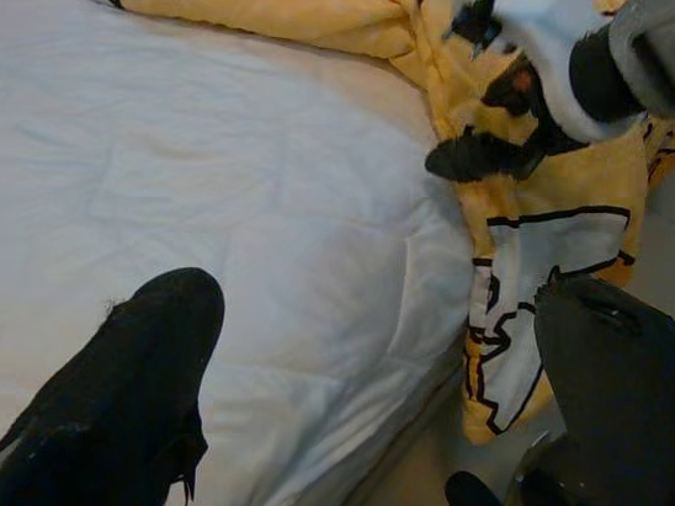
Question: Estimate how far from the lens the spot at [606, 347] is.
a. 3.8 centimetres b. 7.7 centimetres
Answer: b.

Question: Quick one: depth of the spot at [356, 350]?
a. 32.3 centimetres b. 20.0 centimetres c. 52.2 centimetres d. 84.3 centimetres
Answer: a.

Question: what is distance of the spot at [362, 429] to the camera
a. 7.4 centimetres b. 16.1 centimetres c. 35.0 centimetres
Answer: c.

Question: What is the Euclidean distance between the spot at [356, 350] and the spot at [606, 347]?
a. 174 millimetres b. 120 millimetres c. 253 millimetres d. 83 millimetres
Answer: c.

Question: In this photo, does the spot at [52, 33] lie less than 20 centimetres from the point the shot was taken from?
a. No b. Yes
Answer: a.

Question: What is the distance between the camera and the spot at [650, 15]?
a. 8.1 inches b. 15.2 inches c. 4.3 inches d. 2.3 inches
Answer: a.

